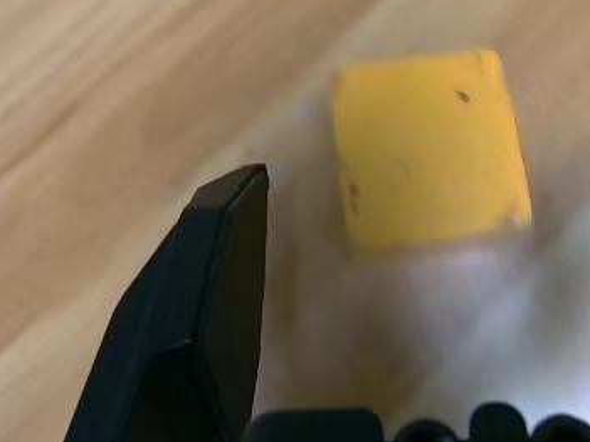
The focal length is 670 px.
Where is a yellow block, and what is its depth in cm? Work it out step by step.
Location: (427, 136)
Endpoints: (418, 58), (441, 239)
Apparent size = √((441 − 418)² + (239 − 58)²) = 182 px
True size ≈ 3.9 cm
Depth = focal length × true size ÷ apparent size = 670 × 3.9 ÷ 182 = 14.4 cm
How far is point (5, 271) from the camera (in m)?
0.160
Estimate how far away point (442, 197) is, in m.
0.134
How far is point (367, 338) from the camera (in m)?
0.158
